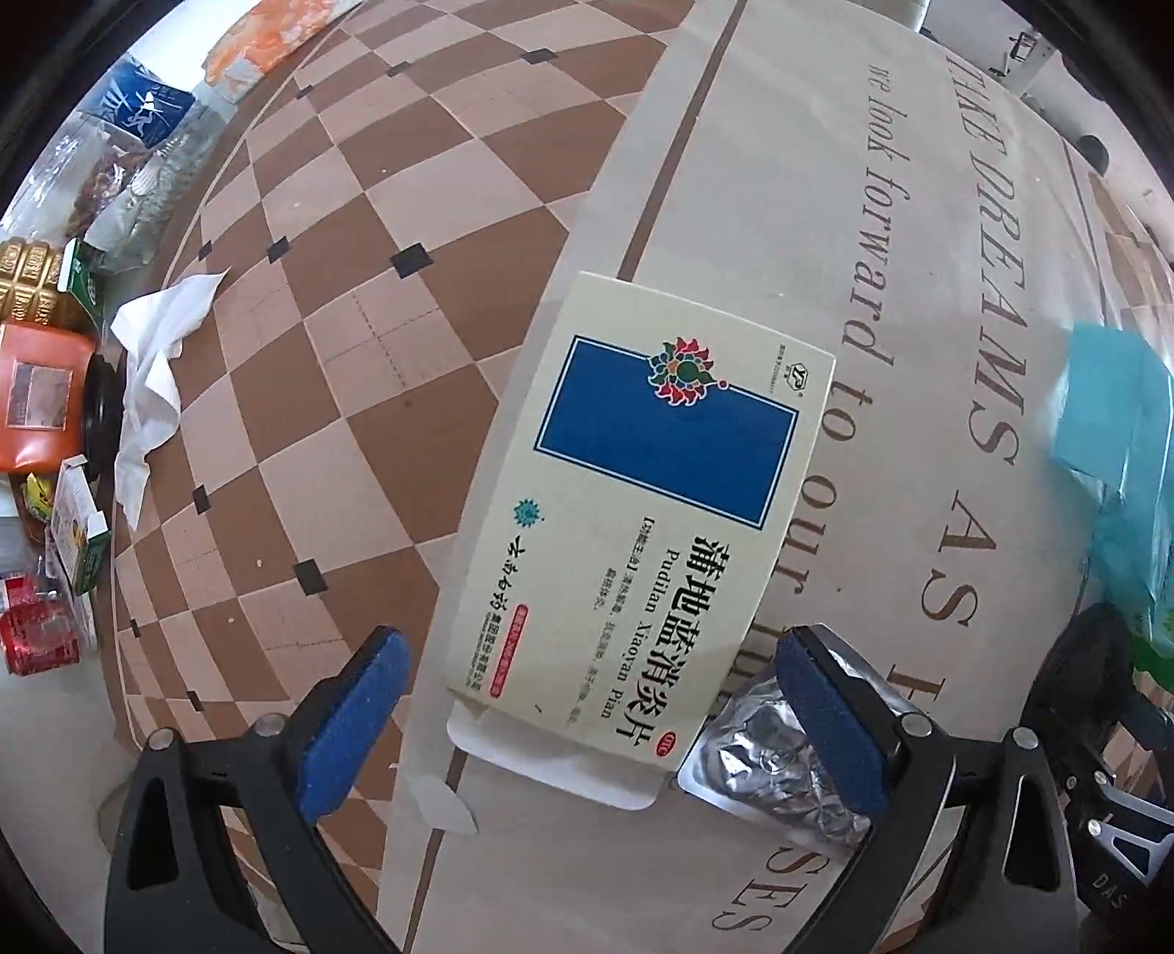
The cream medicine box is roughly 6.4 cm across.
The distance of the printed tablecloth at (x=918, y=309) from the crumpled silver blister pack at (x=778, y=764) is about 13.8 cm.
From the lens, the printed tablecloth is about 10.1 cm away.
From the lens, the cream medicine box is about 9.5 cm away.
